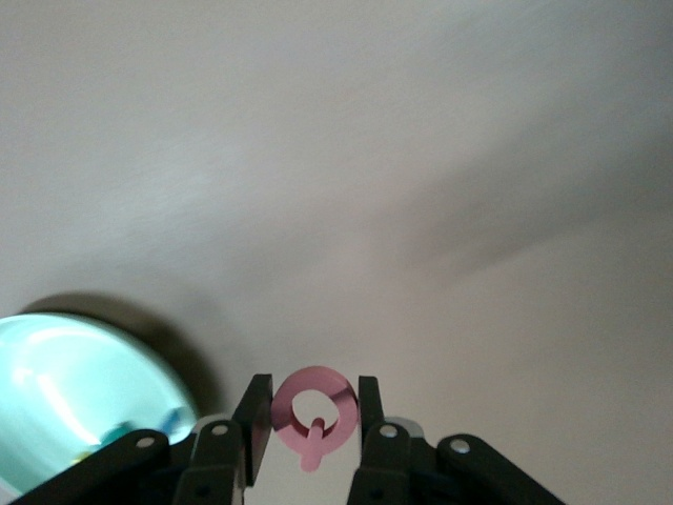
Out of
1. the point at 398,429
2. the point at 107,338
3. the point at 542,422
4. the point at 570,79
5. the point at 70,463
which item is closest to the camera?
the point at 398,429

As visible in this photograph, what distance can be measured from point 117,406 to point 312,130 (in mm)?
267

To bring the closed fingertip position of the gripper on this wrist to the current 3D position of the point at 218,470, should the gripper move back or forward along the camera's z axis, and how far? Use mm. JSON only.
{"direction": "back", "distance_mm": 71}

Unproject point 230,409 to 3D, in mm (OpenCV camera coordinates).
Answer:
(-86, 120, 319)

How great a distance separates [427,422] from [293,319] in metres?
0.13

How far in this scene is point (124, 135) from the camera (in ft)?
0.84

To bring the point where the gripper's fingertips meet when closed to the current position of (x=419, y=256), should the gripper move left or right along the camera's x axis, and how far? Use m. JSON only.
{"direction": "right", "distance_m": 0.062}

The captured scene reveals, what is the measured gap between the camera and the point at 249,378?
1.009 ft

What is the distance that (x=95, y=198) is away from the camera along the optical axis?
0.27 m

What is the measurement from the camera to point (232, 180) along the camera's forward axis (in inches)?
10.22

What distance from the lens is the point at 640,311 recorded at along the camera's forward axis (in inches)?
10.34

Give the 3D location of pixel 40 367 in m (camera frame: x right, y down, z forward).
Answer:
(-0.237, 0.088, 0.320)

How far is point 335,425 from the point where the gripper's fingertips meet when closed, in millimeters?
15

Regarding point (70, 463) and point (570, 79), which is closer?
point (570, 79)

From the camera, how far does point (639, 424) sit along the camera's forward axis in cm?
29.0

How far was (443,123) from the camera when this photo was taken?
23.7cm

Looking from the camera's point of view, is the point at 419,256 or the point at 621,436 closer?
the point at 419,256

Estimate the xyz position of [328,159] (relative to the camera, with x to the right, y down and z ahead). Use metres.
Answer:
(-0.007, -0.060, 0.250)

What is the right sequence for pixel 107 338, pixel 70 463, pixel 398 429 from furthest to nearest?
1. pixel 70 463
2. pixel 107 338
3. pixel 398 429

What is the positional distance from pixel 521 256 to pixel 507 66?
0.369ft

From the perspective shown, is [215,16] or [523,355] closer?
[215,16]

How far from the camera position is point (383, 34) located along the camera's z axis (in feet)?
0.74

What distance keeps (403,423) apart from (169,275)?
0.22 m

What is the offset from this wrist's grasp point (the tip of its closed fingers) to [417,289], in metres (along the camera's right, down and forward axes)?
(0.062, -0.040, 0.108)

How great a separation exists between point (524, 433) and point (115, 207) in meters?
0.33

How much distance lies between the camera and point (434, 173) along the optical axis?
0.25m

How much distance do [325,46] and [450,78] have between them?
0.239ft
